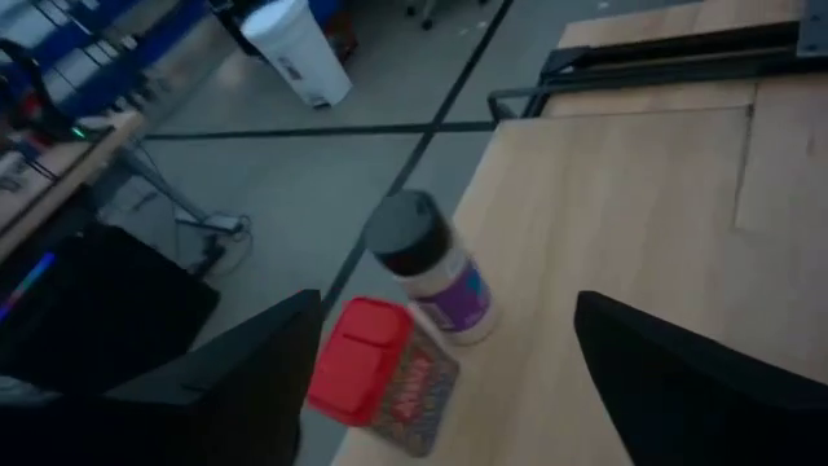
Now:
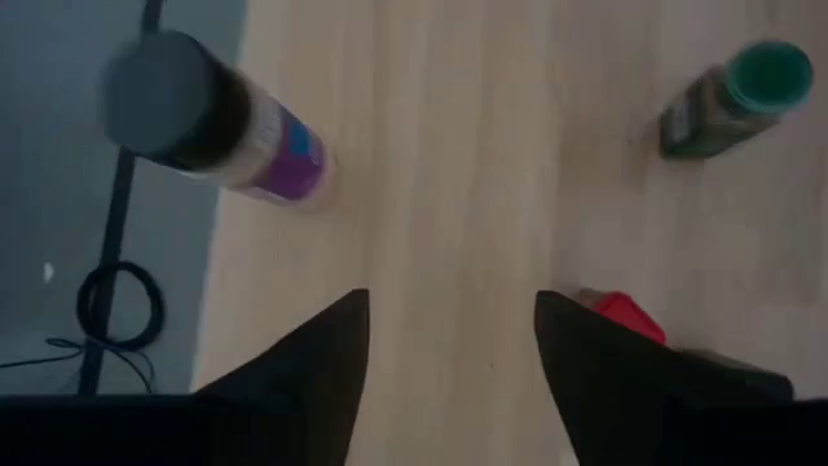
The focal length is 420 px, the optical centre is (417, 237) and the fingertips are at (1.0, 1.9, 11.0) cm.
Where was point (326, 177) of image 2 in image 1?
[486, 321]
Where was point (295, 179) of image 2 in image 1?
[462, 311]
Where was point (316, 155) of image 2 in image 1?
[483, 301]
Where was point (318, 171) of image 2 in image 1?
[482, 312]
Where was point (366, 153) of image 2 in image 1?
[524, 311]
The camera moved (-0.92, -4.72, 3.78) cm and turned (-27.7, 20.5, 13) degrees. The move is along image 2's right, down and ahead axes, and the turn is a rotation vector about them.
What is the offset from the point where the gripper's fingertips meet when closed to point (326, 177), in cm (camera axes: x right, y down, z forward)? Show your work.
In image 1: (486, 321)
Lens distortion: small
Without the rotation = (486, 321) rotated by (27.7, -20.5, -13) degrees = (326, 112)
Disparity in y = 112 - 177 = -65 px
Pixels from centre = 112 - 237 = -125 px
Depth = (focal length * move down - pixels from centre * move ahead) / disparity = (420 * (-4.72) - (-125) * 3.78) / (-65) = (-1982.4 - (-472.5)) / (-65) = -1509.9 / (-65) = 23.2 cm
Right of the camera = (x - centre x) * depth / focal length = (326 - 417) * 23.2 / 420 = -5.0 cm
Down from the camera = (y - centre y) * depth / focal length = (177 - 237) * 23.2 / 420 = -3.3 cm
From the fingertips = (right, down, depth) - fingertips = (-5.0, -3.3, 23.2) - (1.0, 1.9, 11.0) = (-6.0, -5.2, 12.2) cm
Between the fingers? no
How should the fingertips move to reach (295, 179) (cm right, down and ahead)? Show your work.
In image 1: (462, 311)
Lens distortion: small
Without the rotation = (462, 311) rotated by (27.7, -20.5, -13) degrees = (298, 107)
Disparity in y = 107 - 179 = -72 px
Pixels from centre = 107 - 237 = -130 px
Depth = (focal length * move down - pixels from centre * move ahead) / disparity = (420 * (-4.72) - (-130) * 3.78) / (-72) = (-1982.4 - (-491.4)) / (-72) = -1491 / (-72) = 20.7 cm
Right of the camera = (x - centre x) * depth / focal length = (295 - 417) * 20.7 / 420 = -6.0 cm
Down from the camera = (y - centre y) * depth / focal length = (179 - 237) * 20.7 / 420 = -2.9 cm
From the fingertips = (right, down, depth) - fingertips = (-6.0, -2.9, 20.7) - (1.0, 1.9, 11.0) = (-7.0, -4.8, 9.7) cm
Between the fingers? no
